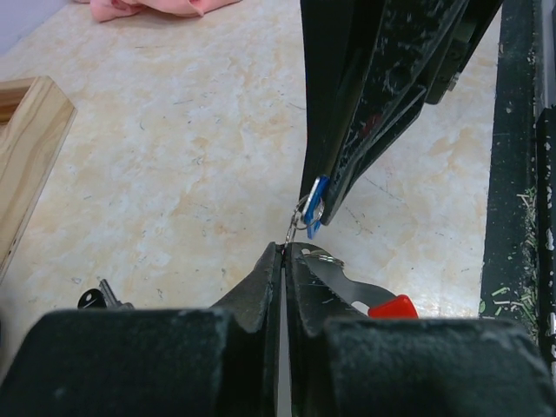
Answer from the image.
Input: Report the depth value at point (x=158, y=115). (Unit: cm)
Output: approx. 39.5 centimeters
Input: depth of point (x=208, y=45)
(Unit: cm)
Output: approx. 46.2 centimeters
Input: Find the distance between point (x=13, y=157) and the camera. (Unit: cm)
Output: approx. 32.6 centimeters
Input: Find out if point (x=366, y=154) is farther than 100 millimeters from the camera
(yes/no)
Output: yes
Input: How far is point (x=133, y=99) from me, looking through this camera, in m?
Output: approx. 0.420 meters
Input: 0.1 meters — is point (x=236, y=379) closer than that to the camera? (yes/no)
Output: yes
